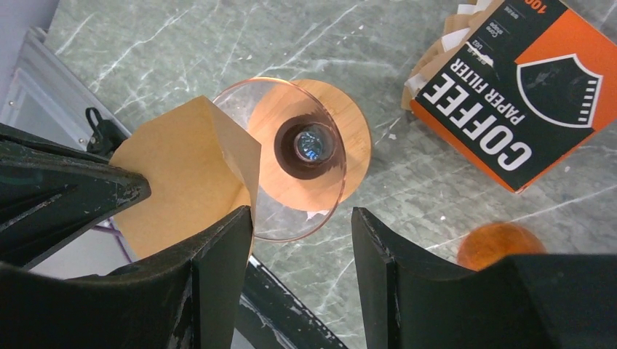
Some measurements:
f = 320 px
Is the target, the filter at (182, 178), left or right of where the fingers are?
Left.

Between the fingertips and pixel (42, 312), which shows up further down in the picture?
Pixel (42, 312).

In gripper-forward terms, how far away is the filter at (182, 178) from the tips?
2.1 centimetres.

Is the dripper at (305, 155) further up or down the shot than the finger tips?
Up.

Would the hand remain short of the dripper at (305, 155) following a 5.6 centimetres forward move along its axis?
Yes.

